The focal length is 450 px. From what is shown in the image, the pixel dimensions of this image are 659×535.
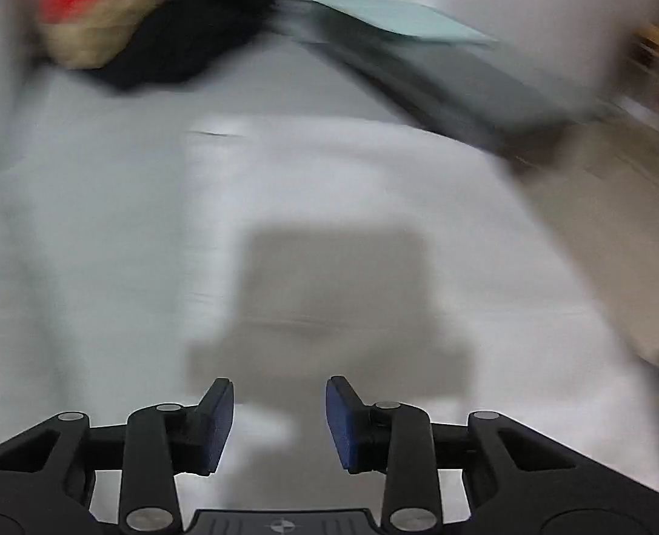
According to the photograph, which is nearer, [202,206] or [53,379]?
[53,379]

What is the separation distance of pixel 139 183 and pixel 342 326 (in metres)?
0.18

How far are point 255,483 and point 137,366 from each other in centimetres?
8.5

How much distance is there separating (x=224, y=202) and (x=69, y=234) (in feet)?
0.36

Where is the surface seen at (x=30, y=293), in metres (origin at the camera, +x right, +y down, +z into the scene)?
(-0.187, 0.015, 0.240)

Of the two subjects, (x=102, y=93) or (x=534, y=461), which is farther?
(x=102, y=93)

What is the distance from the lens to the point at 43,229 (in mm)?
271

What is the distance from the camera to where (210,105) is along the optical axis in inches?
13.50

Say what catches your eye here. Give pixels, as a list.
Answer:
- white cloth garment (342, 217)

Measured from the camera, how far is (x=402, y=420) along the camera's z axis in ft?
0.32

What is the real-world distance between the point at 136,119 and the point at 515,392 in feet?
1.10

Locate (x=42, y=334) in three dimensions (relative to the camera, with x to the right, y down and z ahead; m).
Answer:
(-0.164, 0.038, 0.221)

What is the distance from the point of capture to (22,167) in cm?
30.7

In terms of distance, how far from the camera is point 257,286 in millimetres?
240

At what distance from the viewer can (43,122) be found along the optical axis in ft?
1.11

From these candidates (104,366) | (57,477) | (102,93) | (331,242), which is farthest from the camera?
(102,93)

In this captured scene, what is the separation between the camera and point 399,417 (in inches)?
3.93

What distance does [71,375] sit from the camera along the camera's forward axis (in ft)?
0.67
